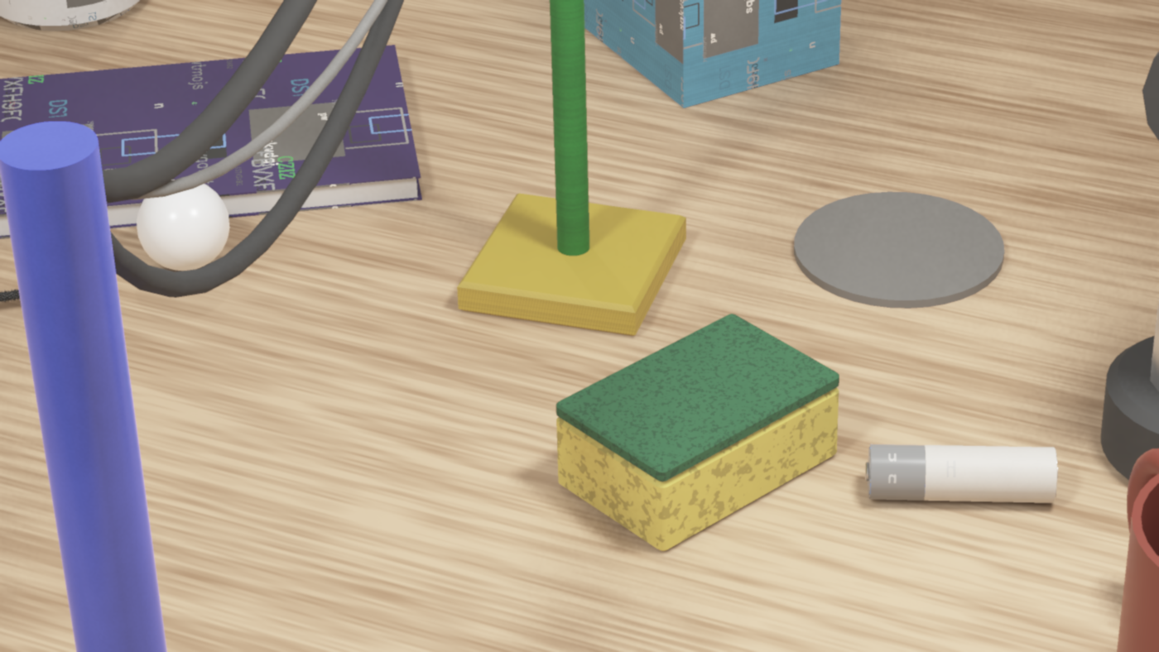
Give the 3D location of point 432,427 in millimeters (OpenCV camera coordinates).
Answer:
(-59, 40, 1087)

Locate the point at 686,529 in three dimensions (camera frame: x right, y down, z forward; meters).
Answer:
(0.040, 0.076, 1.017)

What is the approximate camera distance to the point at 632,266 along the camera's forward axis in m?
1.157

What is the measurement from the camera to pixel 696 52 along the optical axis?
129.1cm

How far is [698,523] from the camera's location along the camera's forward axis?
1.020 meters

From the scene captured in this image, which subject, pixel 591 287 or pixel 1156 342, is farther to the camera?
pixel 591 287

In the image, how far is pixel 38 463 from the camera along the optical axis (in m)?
1.072

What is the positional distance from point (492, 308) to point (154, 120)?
0.743ft

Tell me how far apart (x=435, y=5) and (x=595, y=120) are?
150 millimetres

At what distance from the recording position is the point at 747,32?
4.266 feet

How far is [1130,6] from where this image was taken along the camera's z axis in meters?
1.385

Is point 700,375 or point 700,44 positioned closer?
point 700,375

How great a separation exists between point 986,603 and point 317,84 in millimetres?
318

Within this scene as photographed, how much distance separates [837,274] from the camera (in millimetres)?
1169

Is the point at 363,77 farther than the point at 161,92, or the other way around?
the point at 161,92

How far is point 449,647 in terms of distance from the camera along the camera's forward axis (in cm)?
97.2

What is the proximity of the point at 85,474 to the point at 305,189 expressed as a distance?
6.19 inches
